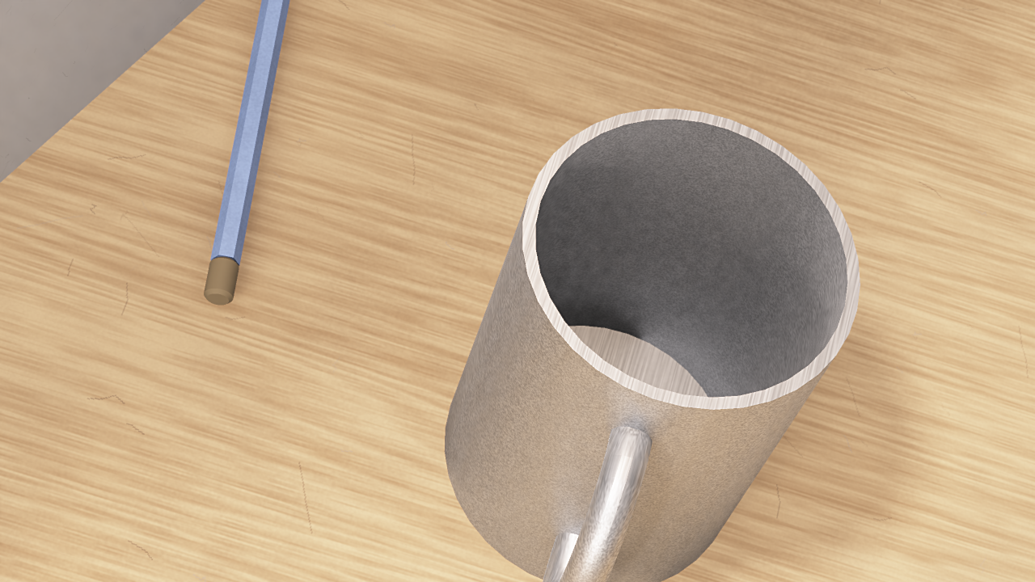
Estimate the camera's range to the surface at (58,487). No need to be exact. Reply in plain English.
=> Looking through the camera, the surface at (58,487) is about 23 inches away.
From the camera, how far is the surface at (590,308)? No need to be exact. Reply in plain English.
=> The surface at (590,308) has a depth from the camera of 25 inches.
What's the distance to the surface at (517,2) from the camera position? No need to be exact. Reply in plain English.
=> In this image, the depth of the surface at (517,2) is roughly 27 inches.
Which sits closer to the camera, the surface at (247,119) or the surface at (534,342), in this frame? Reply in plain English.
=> When the surface at (247,119) and the surface at (534,342) are compared by distance to the camera, the closer is the surface at (534,342).
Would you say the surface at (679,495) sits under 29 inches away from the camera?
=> Yep.
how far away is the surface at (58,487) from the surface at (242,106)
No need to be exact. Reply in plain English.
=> The surface at (242,106) and the surface at (58,487) are 5 inches apart.
